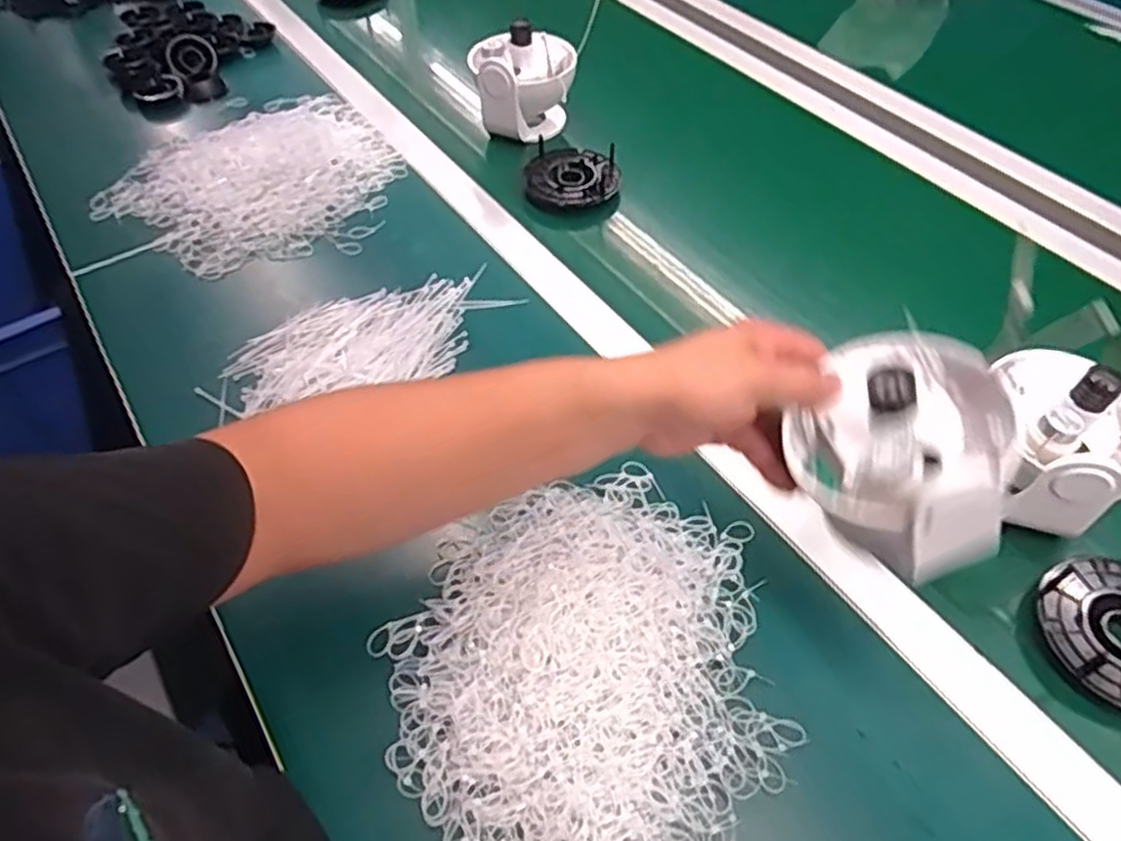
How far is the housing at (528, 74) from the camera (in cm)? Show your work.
Opposite edges: (523, 20), (524, 144)
Real size ~ 13.9 cm
Size in the image = sqrt((524 - 523)**2 + (144 - 20)**2) = 124 px
Focal length ~ 740 px
Distance from the camera = focal length * real size / size in the image = 740 * 13.9 / 124 = 83.0 cm
